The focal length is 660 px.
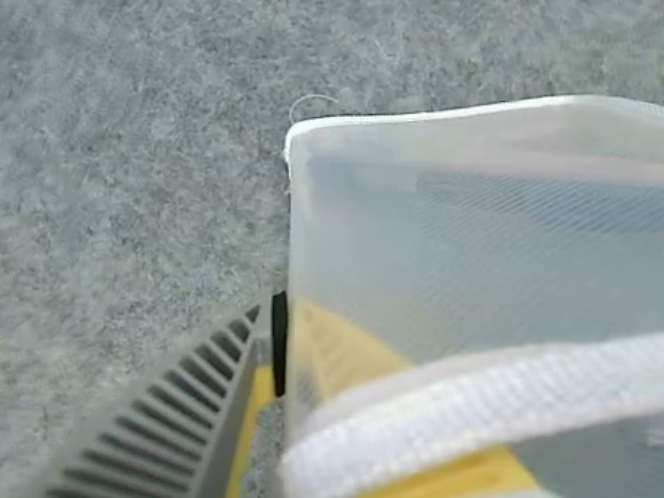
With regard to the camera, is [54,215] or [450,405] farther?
[54,215]

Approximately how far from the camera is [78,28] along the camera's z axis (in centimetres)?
23.2

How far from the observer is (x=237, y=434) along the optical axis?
0.262 ft

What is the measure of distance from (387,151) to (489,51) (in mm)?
81

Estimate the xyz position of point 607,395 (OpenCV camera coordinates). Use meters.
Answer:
(0.030, 0.016, 0.074)

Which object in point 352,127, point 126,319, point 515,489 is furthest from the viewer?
point 126,319

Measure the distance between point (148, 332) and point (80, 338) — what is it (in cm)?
2.6

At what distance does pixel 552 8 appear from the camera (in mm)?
244

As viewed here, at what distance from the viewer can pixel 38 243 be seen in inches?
9.80

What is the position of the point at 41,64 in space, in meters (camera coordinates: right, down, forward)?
(-0.104, -0.066, 0.234)

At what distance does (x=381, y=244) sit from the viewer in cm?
18.6

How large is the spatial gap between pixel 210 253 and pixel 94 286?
0.152ft

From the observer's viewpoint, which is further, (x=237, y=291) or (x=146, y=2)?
(x=237, y=291)

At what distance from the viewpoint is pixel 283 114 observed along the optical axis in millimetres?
246

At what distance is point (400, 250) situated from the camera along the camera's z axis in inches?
7.33

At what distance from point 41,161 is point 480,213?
0.16 meters

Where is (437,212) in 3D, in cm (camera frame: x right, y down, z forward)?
(3.0, -1.1, 19.3)

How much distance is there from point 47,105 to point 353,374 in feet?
0.66

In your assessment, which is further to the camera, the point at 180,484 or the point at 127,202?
the point at 127,202

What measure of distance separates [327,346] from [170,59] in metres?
0.18

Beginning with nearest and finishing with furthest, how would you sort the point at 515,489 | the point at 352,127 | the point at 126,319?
the point at 515,489, the point at 352,127, the point at 126,319

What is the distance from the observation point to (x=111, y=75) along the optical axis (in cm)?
23.7

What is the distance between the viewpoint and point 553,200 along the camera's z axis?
0.649 feet
